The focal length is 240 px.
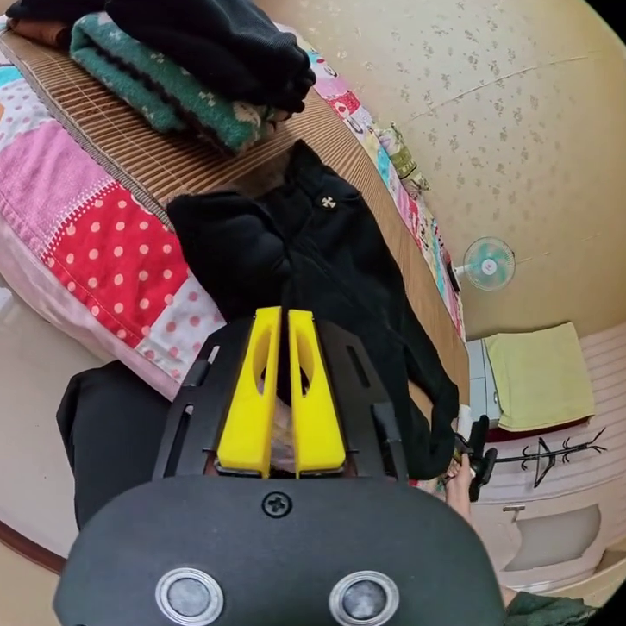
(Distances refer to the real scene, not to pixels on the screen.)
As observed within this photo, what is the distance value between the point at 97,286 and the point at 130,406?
122 mm

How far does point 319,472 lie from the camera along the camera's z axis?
6.1 centimetres

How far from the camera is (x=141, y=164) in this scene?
0.573 ft

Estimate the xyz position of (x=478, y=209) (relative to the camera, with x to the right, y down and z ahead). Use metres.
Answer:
(1.166, -0.708, 1.399)

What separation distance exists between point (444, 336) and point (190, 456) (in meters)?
1.11

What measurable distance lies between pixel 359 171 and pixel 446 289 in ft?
3.09

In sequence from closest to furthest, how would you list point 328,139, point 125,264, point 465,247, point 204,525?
point 204,525
point 125,264
point 328,139
point 465,247

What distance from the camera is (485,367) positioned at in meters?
1.98

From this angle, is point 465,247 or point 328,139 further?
point 465,247

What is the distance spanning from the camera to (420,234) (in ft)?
3.77

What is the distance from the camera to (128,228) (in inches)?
6.18

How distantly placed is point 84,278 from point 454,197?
73.71 inches

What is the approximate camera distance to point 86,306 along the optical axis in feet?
0.46

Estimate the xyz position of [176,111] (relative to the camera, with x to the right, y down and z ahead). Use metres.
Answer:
(-0.137, -0.215, 0.178)

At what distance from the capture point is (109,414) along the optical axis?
173mm

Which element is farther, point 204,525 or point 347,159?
point 347,159

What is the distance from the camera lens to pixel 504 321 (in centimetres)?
198.3

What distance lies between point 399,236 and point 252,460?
2.874 ft

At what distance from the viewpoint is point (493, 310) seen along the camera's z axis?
6.379 ft

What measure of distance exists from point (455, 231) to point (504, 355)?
4.282ft

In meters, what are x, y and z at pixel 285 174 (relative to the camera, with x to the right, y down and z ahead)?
(-0.039, -0.220, 0.351)

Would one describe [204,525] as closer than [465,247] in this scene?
Yes

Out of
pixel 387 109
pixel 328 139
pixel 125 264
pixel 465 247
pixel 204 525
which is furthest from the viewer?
pixel 465 247
